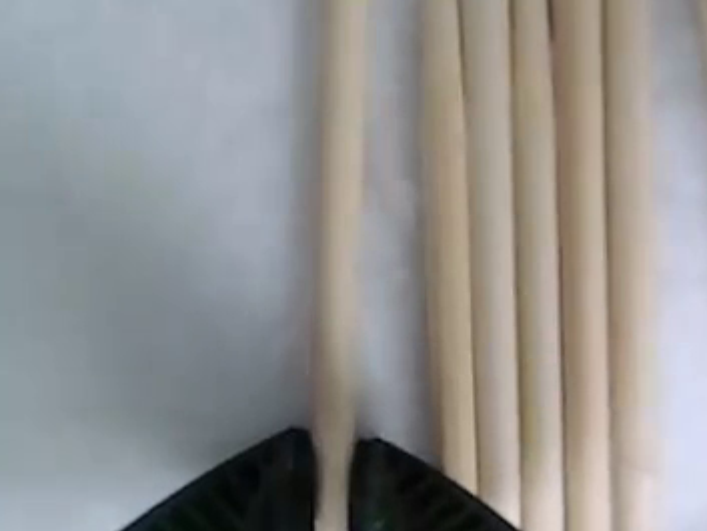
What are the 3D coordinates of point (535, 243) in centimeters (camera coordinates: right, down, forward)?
(2.9, -0.3, 14.4)

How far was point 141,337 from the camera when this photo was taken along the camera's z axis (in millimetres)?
141

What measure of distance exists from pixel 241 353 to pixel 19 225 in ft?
0.13

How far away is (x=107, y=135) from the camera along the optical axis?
0.442 ft

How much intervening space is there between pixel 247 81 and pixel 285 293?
33 millimetres

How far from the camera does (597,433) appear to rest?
148mm

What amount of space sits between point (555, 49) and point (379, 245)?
0.133ft

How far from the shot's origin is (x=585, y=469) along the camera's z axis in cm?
14.8

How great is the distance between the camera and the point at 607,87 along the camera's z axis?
0.461 feet

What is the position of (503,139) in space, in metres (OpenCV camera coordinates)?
(0.023, -0.019, 0.140)

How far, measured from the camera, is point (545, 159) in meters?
0.14

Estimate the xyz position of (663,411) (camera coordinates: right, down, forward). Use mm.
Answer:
(52, 25, 151)

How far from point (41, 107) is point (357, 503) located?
0.240 ft

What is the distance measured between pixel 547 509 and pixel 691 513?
0.03 meters

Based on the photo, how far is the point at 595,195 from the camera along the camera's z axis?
5.58 inches

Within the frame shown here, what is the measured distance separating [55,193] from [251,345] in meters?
0.04

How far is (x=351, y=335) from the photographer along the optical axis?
5.68 inches

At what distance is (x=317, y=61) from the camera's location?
137mm
